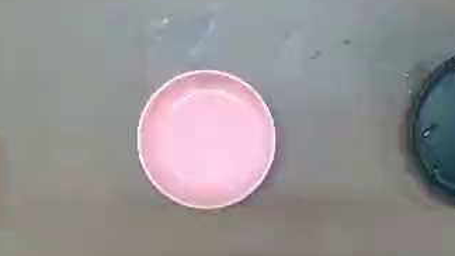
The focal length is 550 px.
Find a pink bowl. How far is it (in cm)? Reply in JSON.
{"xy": [207, 137], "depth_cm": 56.8}
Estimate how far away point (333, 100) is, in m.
0.569
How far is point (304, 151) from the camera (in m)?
0.579
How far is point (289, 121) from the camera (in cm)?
57.4
